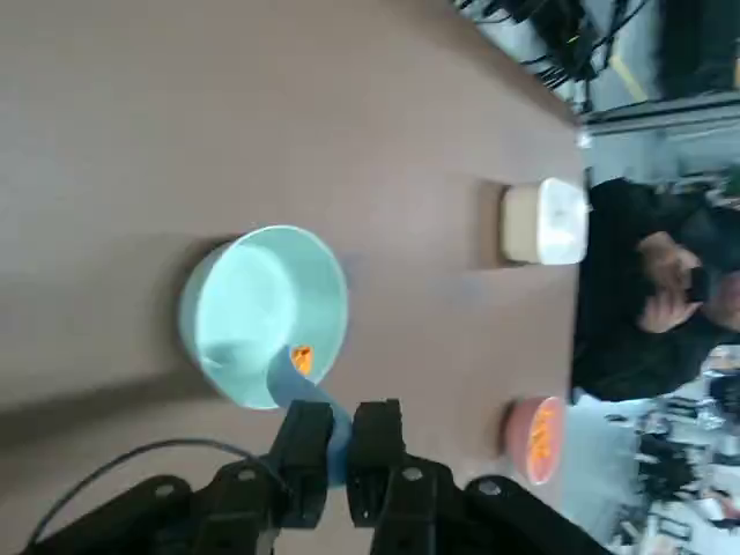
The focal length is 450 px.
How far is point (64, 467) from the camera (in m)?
0.242
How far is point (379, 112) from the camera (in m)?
0.421
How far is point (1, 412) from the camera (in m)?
0.220
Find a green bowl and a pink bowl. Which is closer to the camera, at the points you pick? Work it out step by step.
Green bowl: pixel (266, 294), depth ≈ 33.3 cm
Pink bowl: pixel (535, 422), depth ≈ 71.5 cm
Depths: 33.3 < 71.5
Closer to the camera: green bowl
